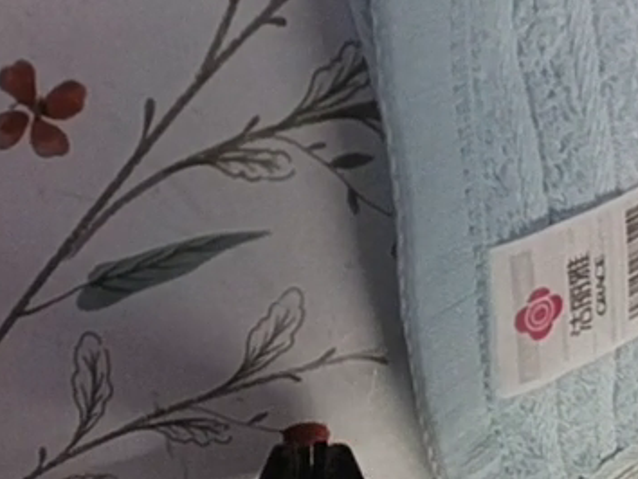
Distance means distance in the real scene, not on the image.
Query: I'm wondering how far pixel 240,2 is from pixel 381,409.
Result: 72 millimetres.
Query: How far away does pixel 240,2 sit from the point where this was shot?
Result: 80 millimetres.
Query: Depth to pixel 626,162, please.
Result: 97 millimetres.
Query: What's the distance to pixel 218,362 from the camera position?
Result: 96 millimetres.
Query: distance from camera to pixel 381,409?
Result: 107 millimetres.
